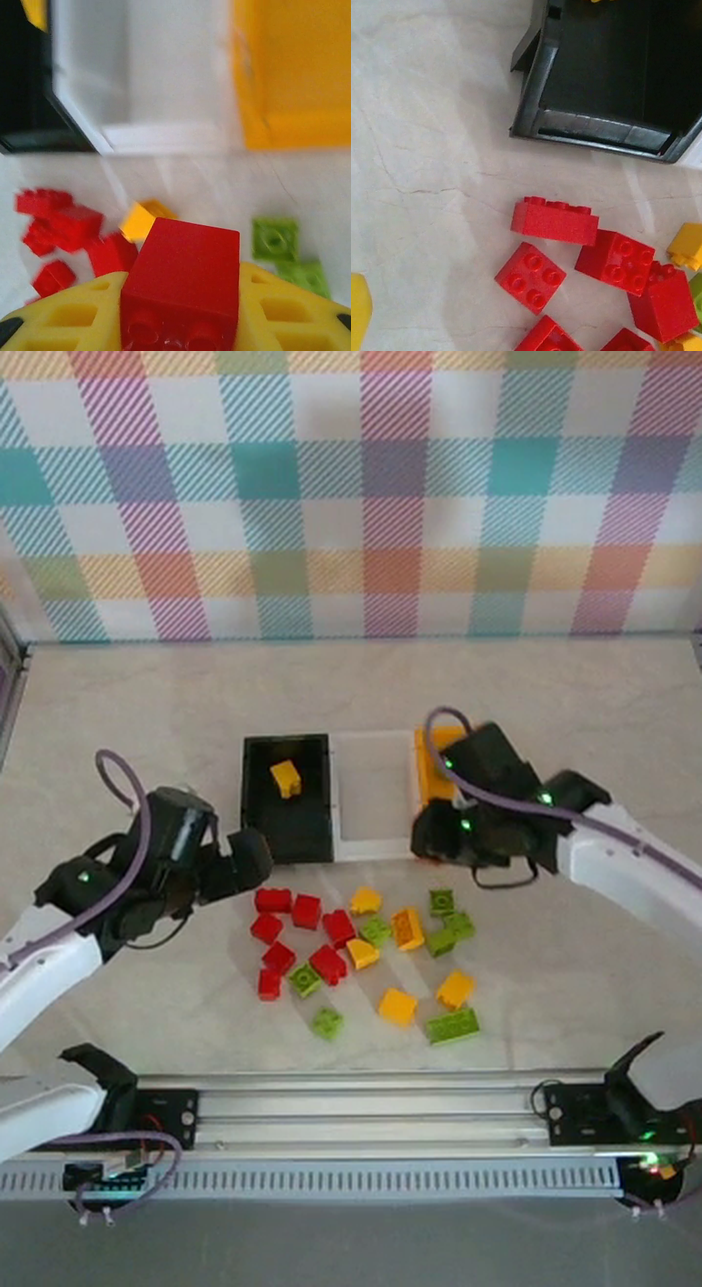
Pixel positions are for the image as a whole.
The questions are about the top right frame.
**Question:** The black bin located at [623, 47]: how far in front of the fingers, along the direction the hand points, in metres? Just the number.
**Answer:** 0.224

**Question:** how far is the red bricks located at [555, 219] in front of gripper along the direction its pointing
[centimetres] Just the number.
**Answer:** 11.0

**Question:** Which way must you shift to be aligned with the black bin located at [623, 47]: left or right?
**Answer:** right

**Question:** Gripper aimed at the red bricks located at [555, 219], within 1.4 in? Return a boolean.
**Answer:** false

